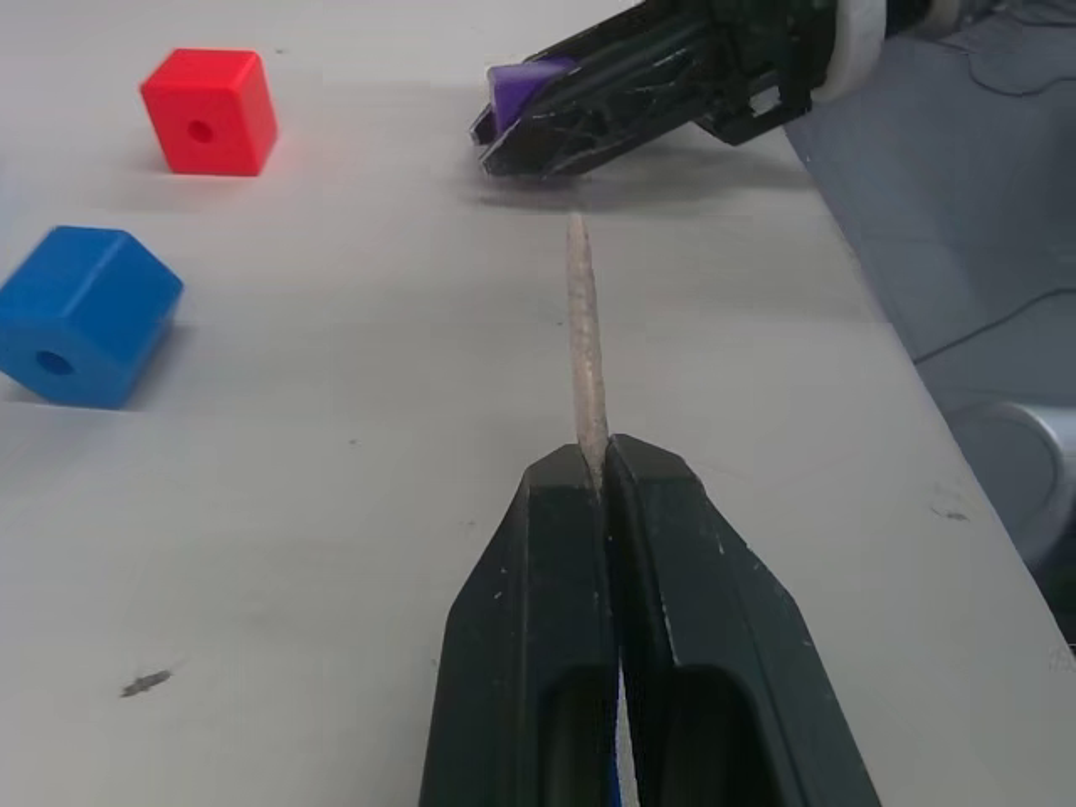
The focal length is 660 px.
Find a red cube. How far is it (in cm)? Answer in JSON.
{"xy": [207, 111], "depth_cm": 19.7}
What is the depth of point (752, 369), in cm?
16.6
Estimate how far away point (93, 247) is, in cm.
14.0
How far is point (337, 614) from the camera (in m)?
0.118
